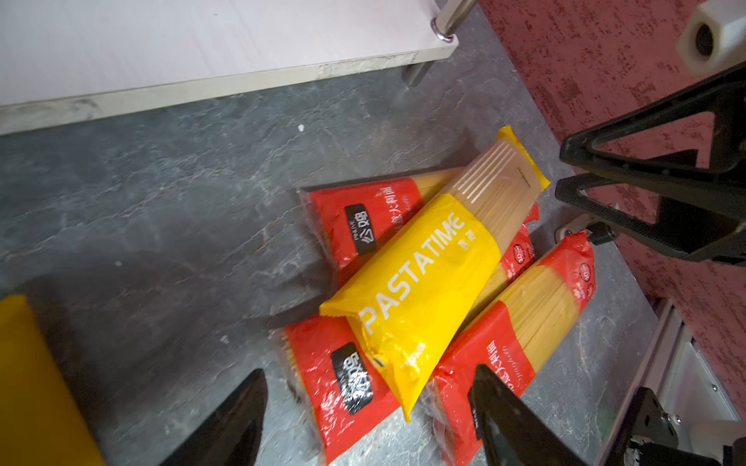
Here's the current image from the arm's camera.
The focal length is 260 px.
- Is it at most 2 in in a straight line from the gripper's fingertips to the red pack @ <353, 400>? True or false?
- False.
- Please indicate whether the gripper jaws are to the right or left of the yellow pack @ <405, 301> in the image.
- Left.
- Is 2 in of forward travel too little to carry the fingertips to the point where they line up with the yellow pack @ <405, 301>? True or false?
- True.
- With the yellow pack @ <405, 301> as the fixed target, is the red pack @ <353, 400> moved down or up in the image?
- Up.
